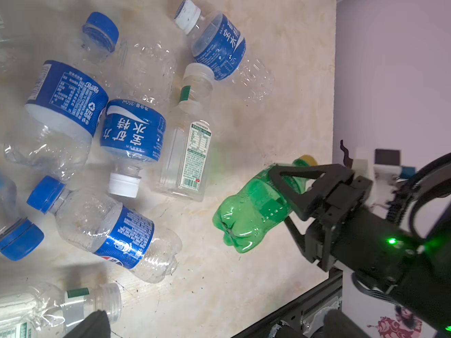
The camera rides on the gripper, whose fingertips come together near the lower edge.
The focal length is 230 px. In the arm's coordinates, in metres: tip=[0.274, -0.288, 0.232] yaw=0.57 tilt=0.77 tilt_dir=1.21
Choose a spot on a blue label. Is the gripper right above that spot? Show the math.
Blue label: pixel (125, 246)
Where the gripper would land: (109, 246)
Offset right in the image: about 0.014 m
Offset up in the image: about -0.002 m
Image right, in the arm's axes = (cos(yaw), sin(yaw)) = (cos(0.57), sin(0.57)) = (0.842, 0.540)
Image up, in the arm's axes = (-sin(yaw), cos(yaw)) = (-0.540, 0.842)
Move = offset right * image right + offset up * image up = 0.014 * (0.842, 0.540) + (-0.002) * (-0.540, 0.842) = (0.013, 0.006) m
Goal = tip + move = (0.274, -0.288) + (0.013, 0.006) = (0.287, -0.282) m
Length of the move = sqrt(0.013^2 + 0.006^2) = 0.014 m
Lined up (within 0.02 m)? 0.014 < 0.02, so yes
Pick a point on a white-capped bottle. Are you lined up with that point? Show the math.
White-capped bottle: pixel (191, 130)
Where the gripper would land: (109, 246)
Offset right in the image: about 0.090 m
Offset up in the image: about 0.116 m
Image right, in the arm's axes = (cos(yaw), sin(yaw)) = (cos(0.57), sin(0.57)) = (0.842, 0.540)
Image up, in the arm's axes = (-sin(yaw), cos(yaw)) = (-0.540, 0.842)
Move = offset right * image right + offset up * image up = 0.090 * (0.842, 0.540) + 0.116 * (-0.540, 0.842) = (0.013, 0.146) m
Goal = tip + move = (0.274, -0.288) + (0.013, 0.146) = (0.287, -0.142) m
Length of the move = sqrt(0.013^2 + 0.146^2) = 0.147 m
Lined up (within 0.02 m)? 0.147 >= 0.02, so no
